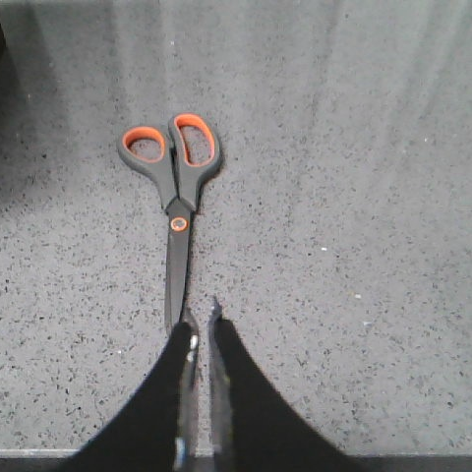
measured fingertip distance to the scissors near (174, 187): 0.229 m
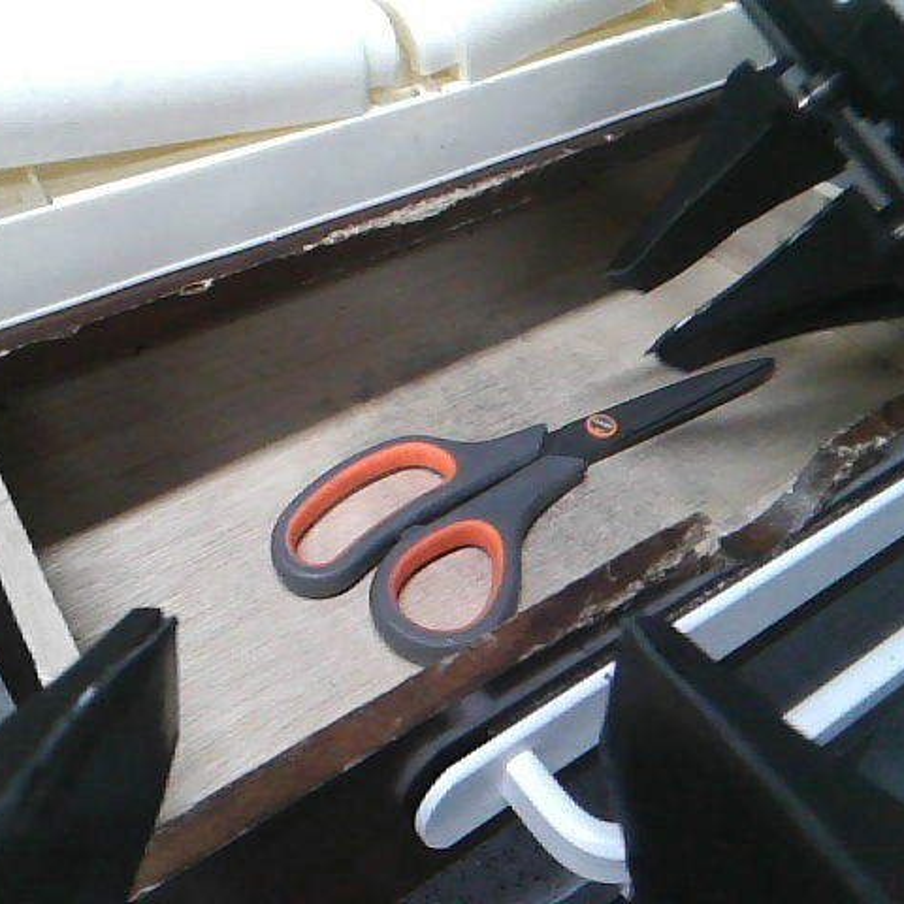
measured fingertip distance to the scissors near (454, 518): 0.177 m
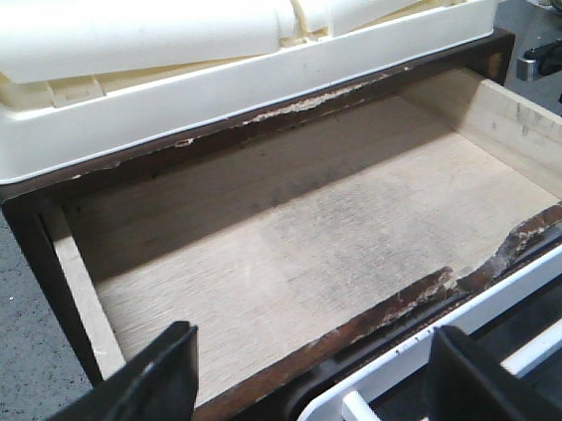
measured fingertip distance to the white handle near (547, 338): 0.148 m
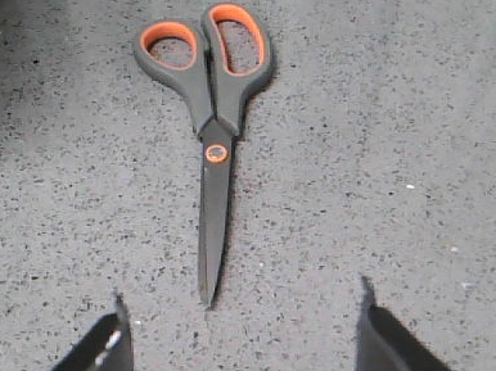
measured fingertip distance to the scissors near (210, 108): 0.223 m
